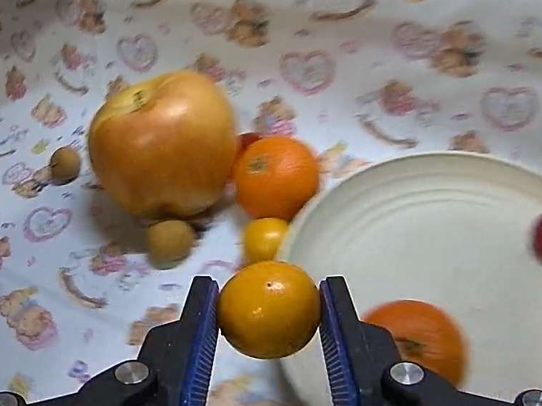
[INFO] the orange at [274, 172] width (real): 0.048 meters
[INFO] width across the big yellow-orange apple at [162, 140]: 0.077 meters
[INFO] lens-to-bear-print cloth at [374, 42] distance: 0.252 meters
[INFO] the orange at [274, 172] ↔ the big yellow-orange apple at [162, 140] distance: 0.060 meters
